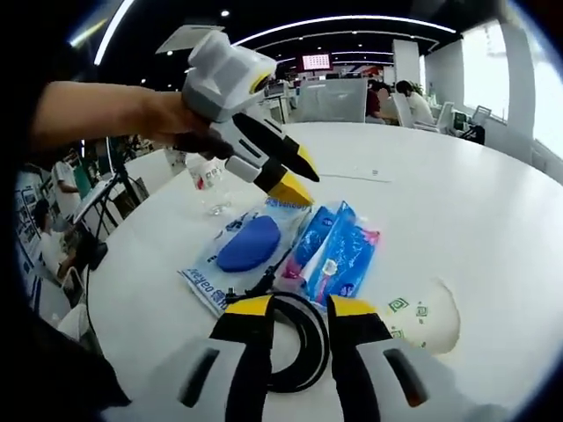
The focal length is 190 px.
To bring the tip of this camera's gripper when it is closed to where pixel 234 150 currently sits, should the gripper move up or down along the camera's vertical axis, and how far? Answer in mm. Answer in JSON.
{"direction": "up", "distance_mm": 113}

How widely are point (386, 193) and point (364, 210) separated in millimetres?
81

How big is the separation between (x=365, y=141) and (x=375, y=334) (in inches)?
30.54

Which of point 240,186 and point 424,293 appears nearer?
point 424,293

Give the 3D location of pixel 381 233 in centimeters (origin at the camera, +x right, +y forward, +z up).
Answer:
(14.0, 29.0, -3.1)

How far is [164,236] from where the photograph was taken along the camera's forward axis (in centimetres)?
43.6

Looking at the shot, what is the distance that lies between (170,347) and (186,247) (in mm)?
240

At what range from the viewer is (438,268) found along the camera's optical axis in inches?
8.06

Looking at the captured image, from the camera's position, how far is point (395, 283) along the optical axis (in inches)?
8.34

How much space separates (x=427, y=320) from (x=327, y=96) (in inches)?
52.22

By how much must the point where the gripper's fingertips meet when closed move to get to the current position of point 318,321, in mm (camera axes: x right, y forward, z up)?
(12, 59, -65)

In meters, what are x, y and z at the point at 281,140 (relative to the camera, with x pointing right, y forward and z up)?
(-0.017, 0.197, 0.084)

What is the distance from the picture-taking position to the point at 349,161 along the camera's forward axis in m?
0.55

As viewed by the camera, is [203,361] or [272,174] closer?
[203,361]

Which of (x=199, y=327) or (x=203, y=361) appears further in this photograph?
(x=199, y=327)

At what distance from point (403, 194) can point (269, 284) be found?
324 millimetres

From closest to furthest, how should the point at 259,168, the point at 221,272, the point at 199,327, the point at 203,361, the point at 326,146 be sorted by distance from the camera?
1. the point at 203,361
2. the point at 259,168
3. the point at 199,327
4. the point at 221,272
5. the point at 326,146

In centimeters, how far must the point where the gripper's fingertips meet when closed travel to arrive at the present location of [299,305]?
9.7

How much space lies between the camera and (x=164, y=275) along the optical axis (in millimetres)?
308

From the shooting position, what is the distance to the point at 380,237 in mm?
283

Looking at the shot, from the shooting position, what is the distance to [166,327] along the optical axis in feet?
0.68

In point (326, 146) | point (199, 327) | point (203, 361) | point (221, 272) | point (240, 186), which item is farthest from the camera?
point (326, 146)

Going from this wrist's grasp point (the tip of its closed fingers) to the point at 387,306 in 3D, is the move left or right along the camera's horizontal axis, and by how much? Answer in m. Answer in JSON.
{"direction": "right", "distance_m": 0.099}

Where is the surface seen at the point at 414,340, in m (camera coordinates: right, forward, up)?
(0.132, 0.144, -0.142)

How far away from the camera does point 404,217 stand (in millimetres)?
305

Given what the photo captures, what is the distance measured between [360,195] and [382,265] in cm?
18.8

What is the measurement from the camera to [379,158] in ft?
1.74
